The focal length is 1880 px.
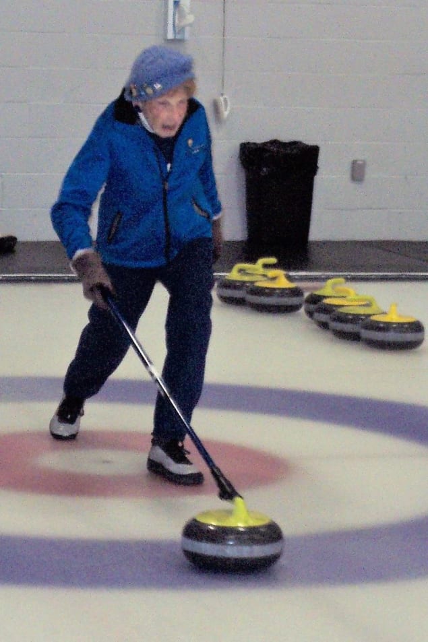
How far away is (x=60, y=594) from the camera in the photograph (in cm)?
355

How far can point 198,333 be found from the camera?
4914mm

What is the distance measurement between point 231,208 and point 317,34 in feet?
4.74

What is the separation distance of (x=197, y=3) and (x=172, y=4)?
1.03 feet

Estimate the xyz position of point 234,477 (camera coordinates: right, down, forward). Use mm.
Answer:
(53, 412, 4958)

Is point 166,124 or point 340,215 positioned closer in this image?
point 166,124

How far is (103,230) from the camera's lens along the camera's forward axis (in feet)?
16.7

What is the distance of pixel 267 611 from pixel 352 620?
165 mm

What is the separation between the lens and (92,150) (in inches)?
191

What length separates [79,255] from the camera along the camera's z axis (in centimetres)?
464

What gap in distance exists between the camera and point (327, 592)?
11.8 ft

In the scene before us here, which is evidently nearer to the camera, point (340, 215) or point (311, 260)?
point (311, 260)

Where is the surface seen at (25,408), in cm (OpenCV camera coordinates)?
(-61, 28, 607)

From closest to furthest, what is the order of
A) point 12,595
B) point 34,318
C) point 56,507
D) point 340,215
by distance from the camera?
point 12,595
point 56,507
point 34,318
point 340,215

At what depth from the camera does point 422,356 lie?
7.57 m

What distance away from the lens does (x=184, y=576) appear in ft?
12.2

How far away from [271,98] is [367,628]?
11.0 m

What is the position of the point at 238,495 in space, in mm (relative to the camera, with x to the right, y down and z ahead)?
(51, 365, 3926)

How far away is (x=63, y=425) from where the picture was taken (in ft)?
18.1

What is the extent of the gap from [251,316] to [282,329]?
0.54 meters

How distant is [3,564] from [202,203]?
64.0 inches

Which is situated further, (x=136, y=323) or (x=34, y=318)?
(x=34, y=318)

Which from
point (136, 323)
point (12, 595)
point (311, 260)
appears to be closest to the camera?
point (12, 595)
